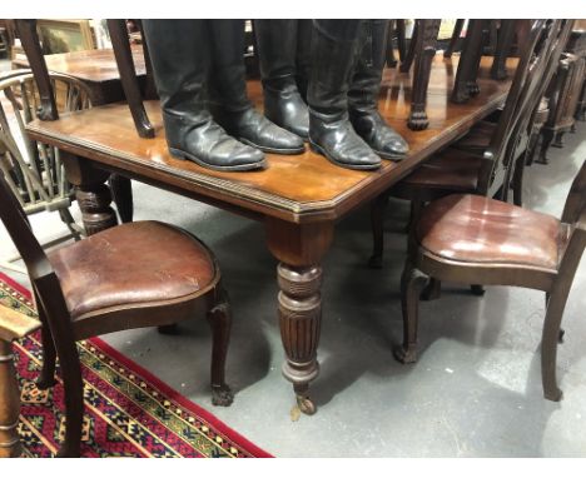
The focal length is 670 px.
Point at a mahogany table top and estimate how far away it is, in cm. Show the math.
Location: (283, 173)
Endpoints: (31, 135), (501, 101)
Apparent size = sqrt((501 - 31)^2 + (135 - 101)^2) = 471 px
Actual size ≈ 123.1 cm
Depth = focal length * actual size / apparent size = 670 * 123.1 / 471 = 175.1 cm
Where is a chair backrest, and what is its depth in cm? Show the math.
Location: (522, 100)
Endpoints: (486, 193), (554, 20)
Apparent size = sqrt((554 - 486)^2 + (193 - 20)^2) = 186 px
Actual size ≈ 56.4 cm
Depth = focal length * actual size / apparent size = 670 * 56.4 / 186 = 203.2 cm
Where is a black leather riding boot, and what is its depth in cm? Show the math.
Location: (189, 98)
Endpoints: (158, 20), (221, 169)
Apparent size = sqrt((221 - 158)^2 + (169 - 20)^2) = 162 px
Actual size ≈ 40.1 cm
Depth = focal length * actual size / apparent size = 670 * 40.1 / 162 = 165.8 cm
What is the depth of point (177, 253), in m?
1.823
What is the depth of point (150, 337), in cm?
225.5
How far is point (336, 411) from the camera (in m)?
1.952
